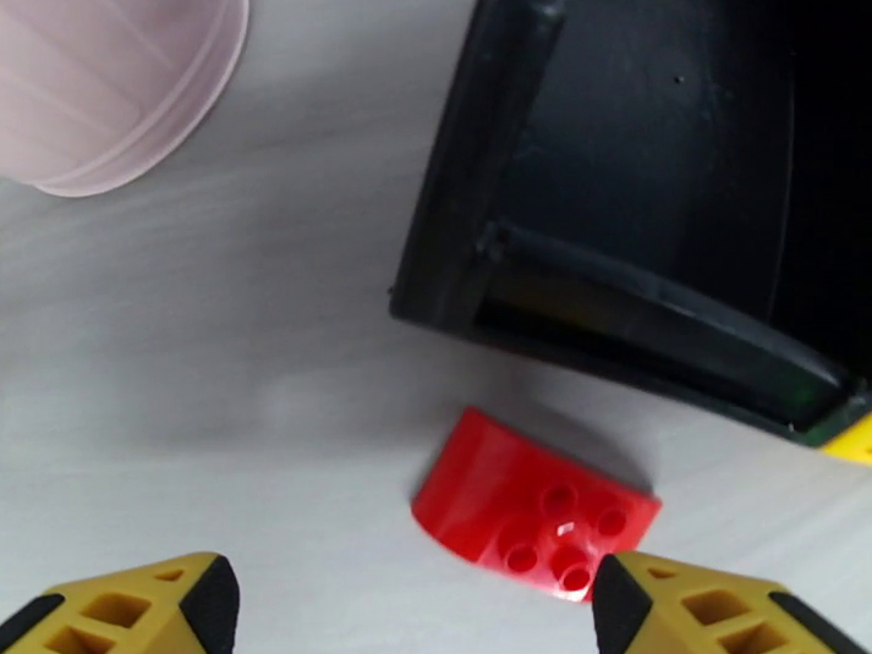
Input: Looking down the gripper's axis, how far ahead of the tips is the pink cup located at <77, 70>? I need it in centimeters.
Output: Approximately 2.6 centimeters.
Input: Would you say the black bin located at <653, 166> is less than 9.2 centimeters from the gripper's fingertips?
Output: Nope.
Input: What left-right shift would put the TCP in line with the pink cup located at <77, 70>? I need it in centimeters.
Output: 6.1 centimeters to the left.
